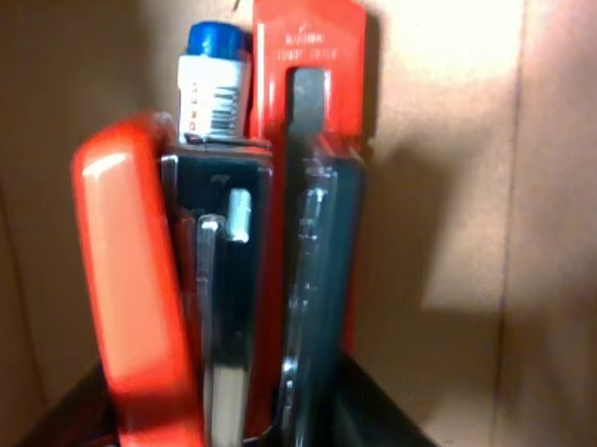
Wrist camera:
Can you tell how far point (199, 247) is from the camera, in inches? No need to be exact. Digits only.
3
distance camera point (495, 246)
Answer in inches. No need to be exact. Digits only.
5
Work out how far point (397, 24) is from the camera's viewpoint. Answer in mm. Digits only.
109
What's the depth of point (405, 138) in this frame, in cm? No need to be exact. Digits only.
12
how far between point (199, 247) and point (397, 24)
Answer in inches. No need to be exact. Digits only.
3
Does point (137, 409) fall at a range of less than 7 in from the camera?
Yes.
